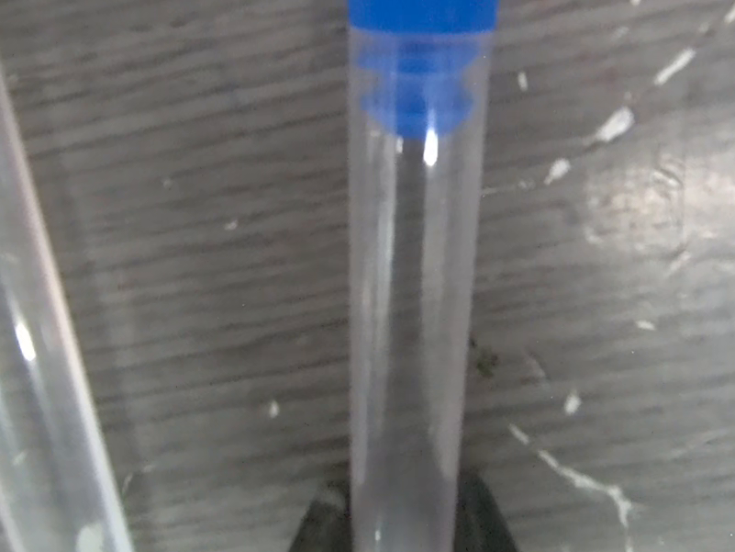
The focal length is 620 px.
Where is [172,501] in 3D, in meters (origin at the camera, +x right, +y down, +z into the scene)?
(-0.030, 0.032, 0.104)

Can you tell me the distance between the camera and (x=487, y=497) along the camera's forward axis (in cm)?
9.3

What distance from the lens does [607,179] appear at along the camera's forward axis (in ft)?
0.25

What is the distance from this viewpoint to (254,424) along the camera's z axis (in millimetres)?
96

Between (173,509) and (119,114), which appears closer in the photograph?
(119,114)

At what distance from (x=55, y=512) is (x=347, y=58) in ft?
0.27

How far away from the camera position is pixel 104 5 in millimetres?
70

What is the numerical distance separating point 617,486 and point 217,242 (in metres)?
0.07

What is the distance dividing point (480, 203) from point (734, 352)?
4.2cm

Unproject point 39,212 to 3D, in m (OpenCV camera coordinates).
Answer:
(-0.043, -0.008, 0.083)

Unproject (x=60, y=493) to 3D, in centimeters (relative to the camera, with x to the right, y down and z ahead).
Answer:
(-4.8, 3.1, 10.4)

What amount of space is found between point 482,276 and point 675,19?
0.124 ft

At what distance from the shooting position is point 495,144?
2.95 inches

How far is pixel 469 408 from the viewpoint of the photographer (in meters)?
0.09

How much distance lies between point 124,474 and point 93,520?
0.035ft

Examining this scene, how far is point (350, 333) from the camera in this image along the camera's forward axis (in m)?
0.09

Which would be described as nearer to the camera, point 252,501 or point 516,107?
point 516,107

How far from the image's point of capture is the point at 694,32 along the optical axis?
6.8 centimetres

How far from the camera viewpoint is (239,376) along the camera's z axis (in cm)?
9.3
